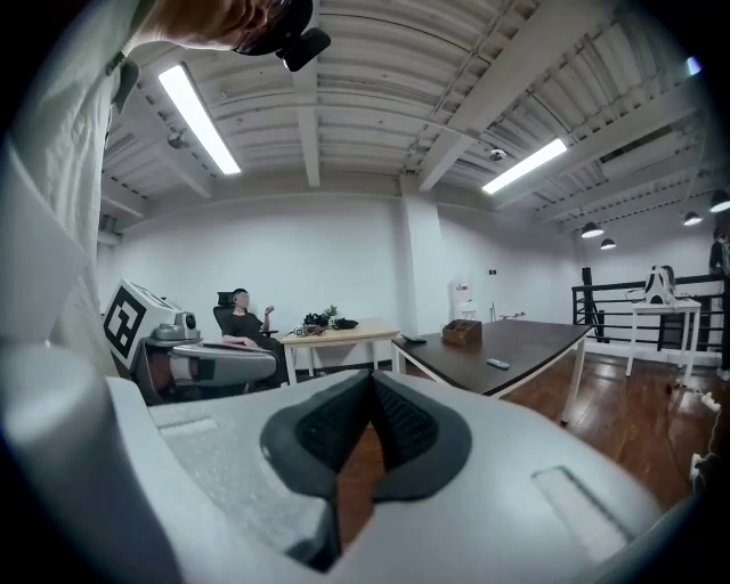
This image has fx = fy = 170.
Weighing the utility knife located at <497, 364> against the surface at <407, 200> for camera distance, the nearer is the utility knife located at <497, 364>.
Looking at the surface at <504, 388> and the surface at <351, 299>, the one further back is the surface at <351, 299>.
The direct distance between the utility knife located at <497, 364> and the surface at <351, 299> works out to 6.3 ft.
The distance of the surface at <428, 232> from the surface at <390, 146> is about 4.2 ft.
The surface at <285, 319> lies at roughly 7.1 ft from the camera.
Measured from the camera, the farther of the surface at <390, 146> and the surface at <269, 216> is the surface at <269, 216>.
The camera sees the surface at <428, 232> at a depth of 7.7 ft.
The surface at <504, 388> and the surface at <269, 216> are 9.3 ft apart.
